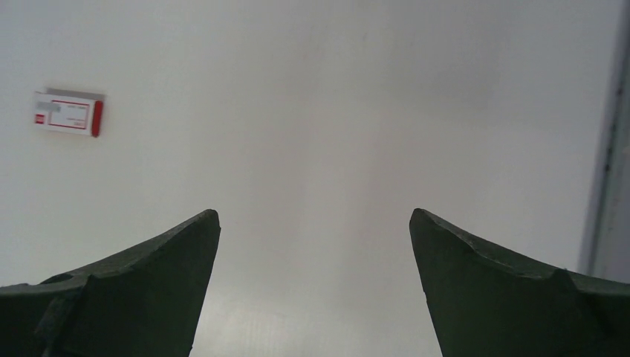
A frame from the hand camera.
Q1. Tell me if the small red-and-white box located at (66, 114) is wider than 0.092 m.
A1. no

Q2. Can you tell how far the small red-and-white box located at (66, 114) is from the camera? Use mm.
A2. 340 mm

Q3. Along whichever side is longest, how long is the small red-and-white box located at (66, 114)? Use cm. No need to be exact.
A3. 7 cm

